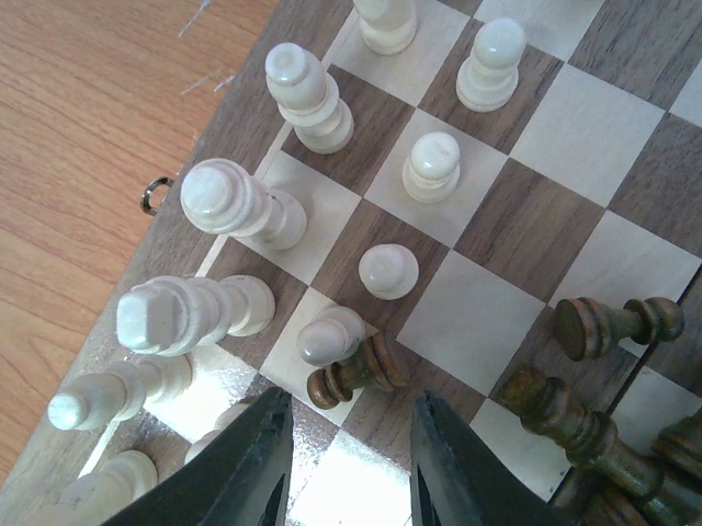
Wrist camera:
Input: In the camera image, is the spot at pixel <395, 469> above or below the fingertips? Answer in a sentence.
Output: The spot at pixel <395, 469> appears below the fingertips in the camera image.
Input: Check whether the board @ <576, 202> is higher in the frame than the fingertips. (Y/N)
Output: Y.
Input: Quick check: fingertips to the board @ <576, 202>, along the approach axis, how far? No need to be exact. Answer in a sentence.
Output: The gripper's remaining advance to be level with the board @ <576, 202> is 4 cm.
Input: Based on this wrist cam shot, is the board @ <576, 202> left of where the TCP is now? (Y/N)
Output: N
